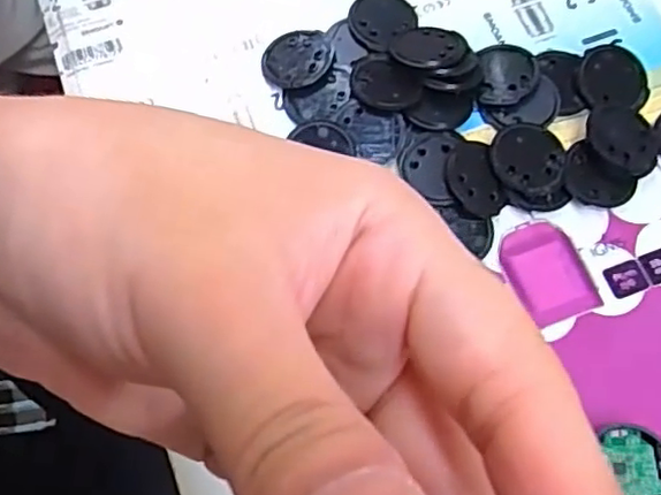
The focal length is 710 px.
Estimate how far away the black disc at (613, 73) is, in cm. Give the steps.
Edges: (576, 77), (647, 77)
Actual size: about 2.9 cm
Apparent size = 647 - 576 = 71 px
Depth = focal length * actual size / apparent size = 710 * 2.9 / 71 = 29.0 cm
